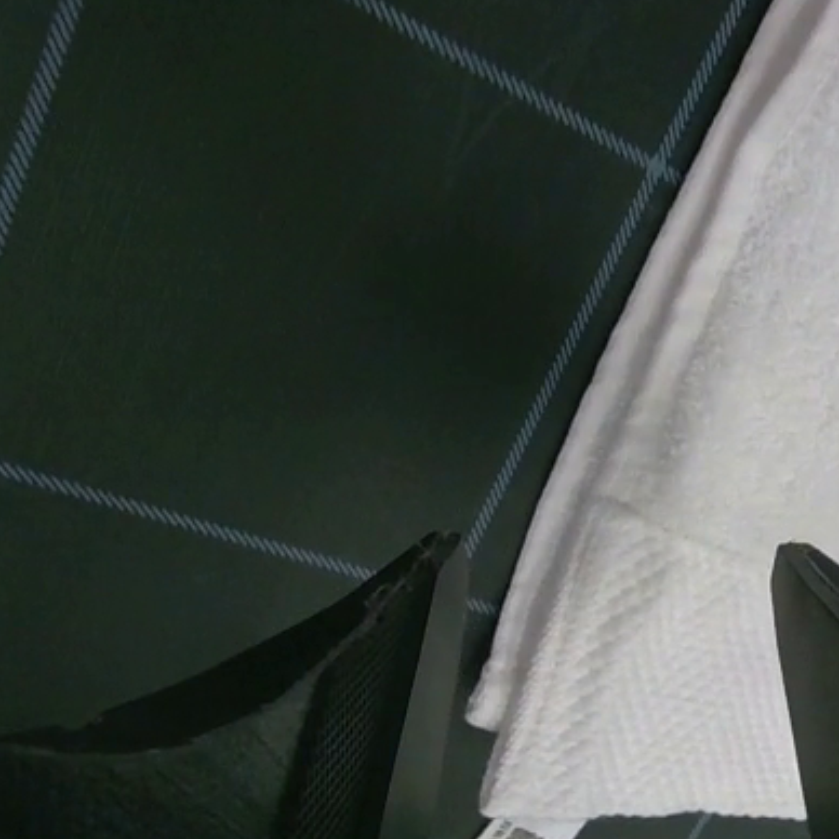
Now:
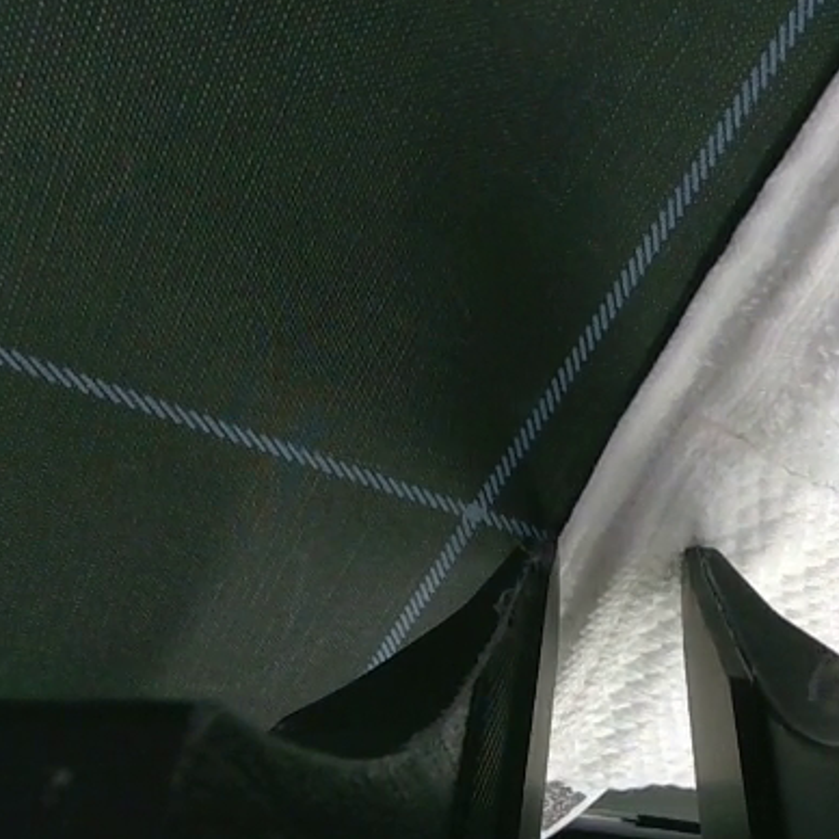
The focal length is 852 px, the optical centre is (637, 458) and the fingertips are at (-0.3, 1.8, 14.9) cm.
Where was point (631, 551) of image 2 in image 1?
[558, 605]
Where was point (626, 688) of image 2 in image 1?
[571, 728]
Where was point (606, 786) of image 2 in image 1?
[567, 821]
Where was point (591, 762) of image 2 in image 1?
[551, 799]
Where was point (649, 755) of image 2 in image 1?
[596, 786]
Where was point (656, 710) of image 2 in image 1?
[597, 744]
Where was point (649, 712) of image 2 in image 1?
[592, 747]
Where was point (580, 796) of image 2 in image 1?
out of view
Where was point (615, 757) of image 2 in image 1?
[569, 792]
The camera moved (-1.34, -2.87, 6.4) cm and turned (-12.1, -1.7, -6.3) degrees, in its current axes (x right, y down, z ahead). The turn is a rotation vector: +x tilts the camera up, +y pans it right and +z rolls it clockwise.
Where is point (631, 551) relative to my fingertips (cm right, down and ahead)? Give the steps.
Same point in image 1: (558, 605)
Lens distortion: small
With the camera's turn undone = (558, 605) rotated by (12.1, 1.7, 6.3) degrees = (579, 416)
Parallax in y = 416 - 551 = -135 px
Pixels from centre = 416 - 458 = -42 px
Depth = (focal length * move down - pixels from centre * move ahead) / parallax = (852 * (-2.87) - (-42) * 6.4) / (-135) = (-2445.24 - (-268.8)) / (-135) = -2176.44 / (-135) = 16.1 cm
Right of the camera = (x - centre x) * depth / focal length = (631 - 637) * 16.1 / 852 = -0.1 cm
Down from the camera = (y - centre y) * depth / focal length = (551 - 458) * 16.1 / 852 = 1.8 cm
Offset = (right, down, depth) - fingertips = (-0.1, 1.8, 16.1) - (-0.3, 1.8, 14.9) = (0.2, 0.0, 1.2) cm
Between the fingers? maybe
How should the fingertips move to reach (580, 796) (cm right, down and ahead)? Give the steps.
Same point in image 1: out of view, so can't triangulate
Estimated depth: about 18.4 cm
Right of the camera = (x - centre x) * depth / focal length = (580 - 637) * 18.4 / 852 = -1.2 cm
Down from the camera = (y - centre y) * depth / focal length = (796 - 458) * 18.4 / 852 = 7.3 cm
Offset = (right, down, depth) - fingertips = (-1.2, 7.3, 18.4) - (-0.3, 1.8, 14.9) = (-0.9, 5.5, 3.5) cm
Between the fingers? no
